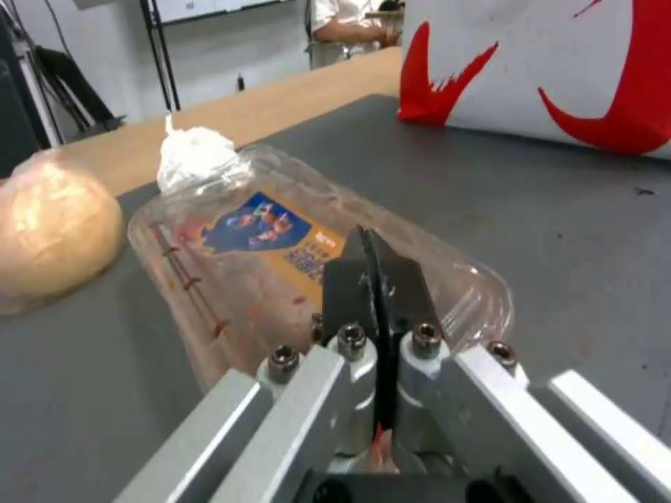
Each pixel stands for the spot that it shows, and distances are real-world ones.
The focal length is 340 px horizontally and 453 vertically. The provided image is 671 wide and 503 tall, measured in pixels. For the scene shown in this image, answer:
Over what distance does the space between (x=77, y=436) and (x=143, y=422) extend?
0.029 meters

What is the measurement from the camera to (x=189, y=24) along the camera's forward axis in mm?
2470

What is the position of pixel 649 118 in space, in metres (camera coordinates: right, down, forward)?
(0.248, -0.080, 0.262)

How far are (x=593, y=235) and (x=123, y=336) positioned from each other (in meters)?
0.295

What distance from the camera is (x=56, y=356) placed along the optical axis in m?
0.185

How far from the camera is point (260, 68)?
9.601ft

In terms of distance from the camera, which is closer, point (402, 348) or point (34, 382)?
point (402, 348)

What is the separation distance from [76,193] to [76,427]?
125 mm

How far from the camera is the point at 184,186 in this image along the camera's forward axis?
0.263m

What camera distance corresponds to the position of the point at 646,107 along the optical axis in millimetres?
261

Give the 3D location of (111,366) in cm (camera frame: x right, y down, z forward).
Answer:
(-11.8, 4.5, 17.7)

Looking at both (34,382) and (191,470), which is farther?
(34,382)

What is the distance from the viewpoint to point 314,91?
0.581 metres

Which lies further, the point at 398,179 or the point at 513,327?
the point at 398,179

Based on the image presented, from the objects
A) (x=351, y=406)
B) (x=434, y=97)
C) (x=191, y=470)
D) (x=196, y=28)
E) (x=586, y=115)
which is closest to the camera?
(x=191, y=470)

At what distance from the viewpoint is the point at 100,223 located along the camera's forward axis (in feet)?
0.758

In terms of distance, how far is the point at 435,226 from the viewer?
0.244 metres

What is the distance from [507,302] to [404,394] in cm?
11.8

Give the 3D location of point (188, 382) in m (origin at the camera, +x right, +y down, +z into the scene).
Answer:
(-0.072, 0.048, 0.166)

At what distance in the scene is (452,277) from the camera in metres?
0.210

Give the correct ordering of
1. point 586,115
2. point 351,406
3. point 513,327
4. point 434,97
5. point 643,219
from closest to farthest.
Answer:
point 351,406 → point 513,327 → point 643,219 → point 586,115 → point 434,97

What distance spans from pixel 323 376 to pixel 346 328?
0.055 feet

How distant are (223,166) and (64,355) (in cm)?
15.0
